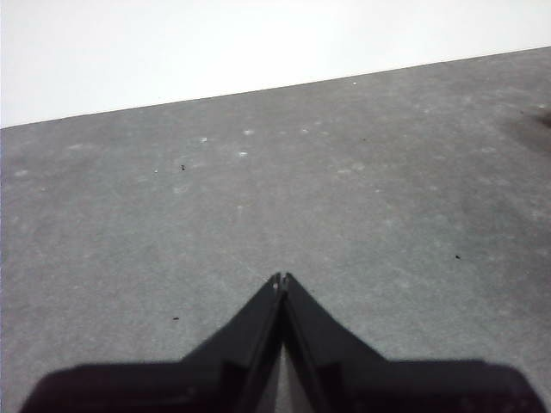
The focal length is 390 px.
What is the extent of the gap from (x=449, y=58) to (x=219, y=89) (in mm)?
474

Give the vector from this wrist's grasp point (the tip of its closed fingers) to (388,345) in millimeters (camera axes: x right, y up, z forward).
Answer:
(66, -58, 125)

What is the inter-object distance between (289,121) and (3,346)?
442 mm

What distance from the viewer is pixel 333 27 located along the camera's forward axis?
0.721 metres

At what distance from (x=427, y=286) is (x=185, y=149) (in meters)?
0.371

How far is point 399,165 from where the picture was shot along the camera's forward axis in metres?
0.445

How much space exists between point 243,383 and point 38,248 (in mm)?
374

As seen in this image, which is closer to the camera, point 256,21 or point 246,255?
point 246,255

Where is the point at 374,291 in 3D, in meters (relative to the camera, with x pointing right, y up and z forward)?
(0.068, -0.062, 0.288)

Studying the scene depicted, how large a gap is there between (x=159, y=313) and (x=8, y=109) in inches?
23.06

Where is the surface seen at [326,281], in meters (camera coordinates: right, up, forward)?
(0.034, -0.057, 0.299)

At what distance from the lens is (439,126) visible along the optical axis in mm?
528

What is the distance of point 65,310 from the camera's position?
0.298 meters

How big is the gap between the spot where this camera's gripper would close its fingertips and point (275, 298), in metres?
0.014

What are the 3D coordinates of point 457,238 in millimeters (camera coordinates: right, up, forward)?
(147, -26, 329)

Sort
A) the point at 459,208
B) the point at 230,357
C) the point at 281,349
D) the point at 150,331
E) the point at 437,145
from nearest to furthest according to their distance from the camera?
the point at 230,357, the point at 281,349, the point at 150,331, the point at 459,208, the point at 437,145

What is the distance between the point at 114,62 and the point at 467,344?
0.668 meters

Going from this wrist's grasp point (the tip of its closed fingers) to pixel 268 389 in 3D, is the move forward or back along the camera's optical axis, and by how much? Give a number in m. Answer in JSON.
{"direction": "back", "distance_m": 0.021}

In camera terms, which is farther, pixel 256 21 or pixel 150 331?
pixel 256 21

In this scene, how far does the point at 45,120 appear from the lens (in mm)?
687

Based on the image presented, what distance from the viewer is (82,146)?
1.894 ft

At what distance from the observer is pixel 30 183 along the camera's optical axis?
19.23 inches

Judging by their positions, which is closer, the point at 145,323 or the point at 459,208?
the point at 145,323

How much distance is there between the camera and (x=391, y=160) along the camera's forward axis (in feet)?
1.500

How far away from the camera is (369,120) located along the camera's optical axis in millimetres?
571

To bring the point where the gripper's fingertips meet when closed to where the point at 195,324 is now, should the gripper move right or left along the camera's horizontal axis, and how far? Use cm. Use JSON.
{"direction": "left", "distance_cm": 6.2}

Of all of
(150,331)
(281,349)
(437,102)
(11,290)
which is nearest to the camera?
(281,349)
